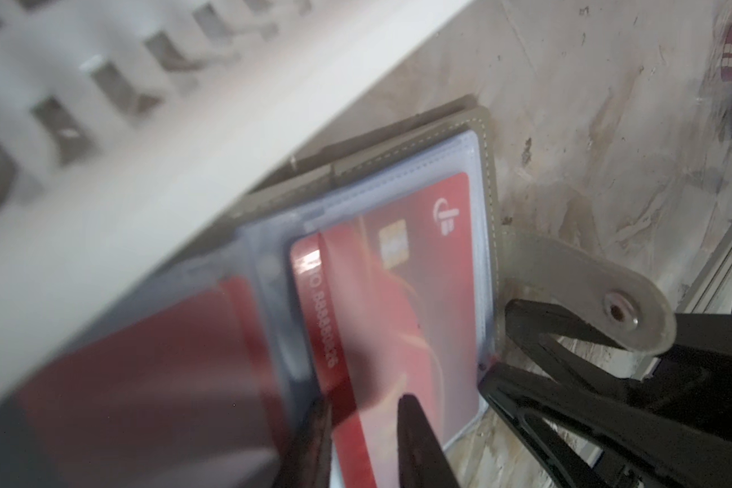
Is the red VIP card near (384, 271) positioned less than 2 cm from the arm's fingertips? No.
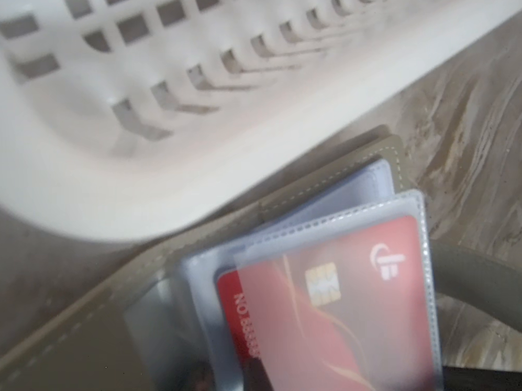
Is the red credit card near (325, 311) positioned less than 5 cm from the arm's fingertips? Yes.
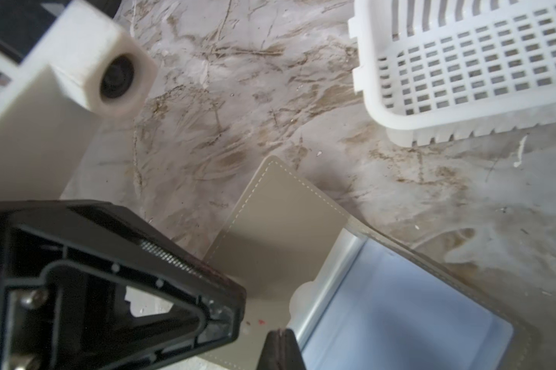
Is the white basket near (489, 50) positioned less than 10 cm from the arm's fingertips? No.
